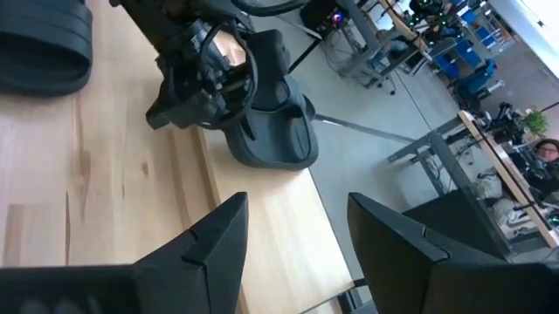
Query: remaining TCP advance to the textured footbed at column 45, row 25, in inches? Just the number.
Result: 10.1
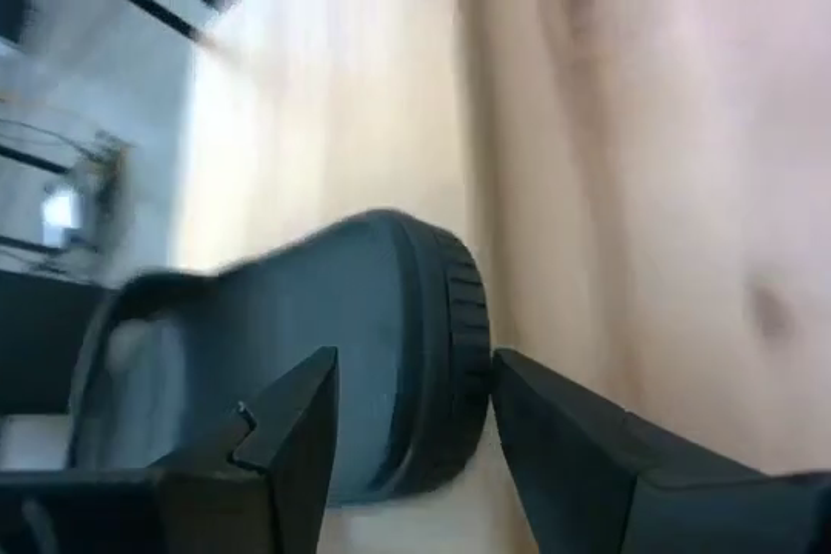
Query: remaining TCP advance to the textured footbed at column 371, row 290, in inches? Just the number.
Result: 1.0
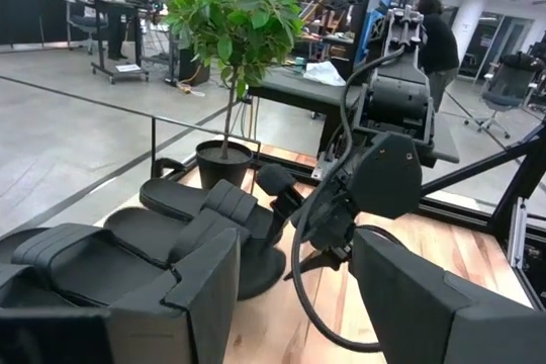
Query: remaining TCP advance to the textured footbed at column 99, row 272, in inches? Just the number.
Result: 10.1
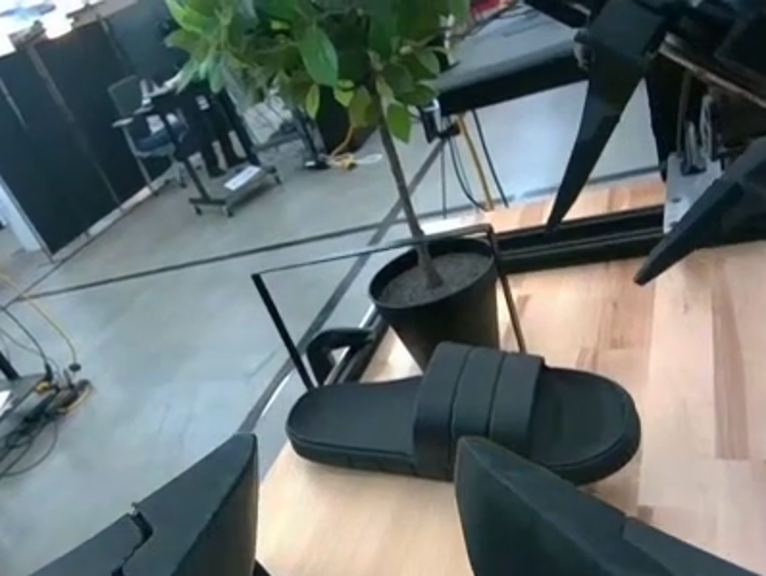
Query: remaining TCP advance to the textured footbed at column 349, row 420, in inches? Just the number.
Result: 13.2
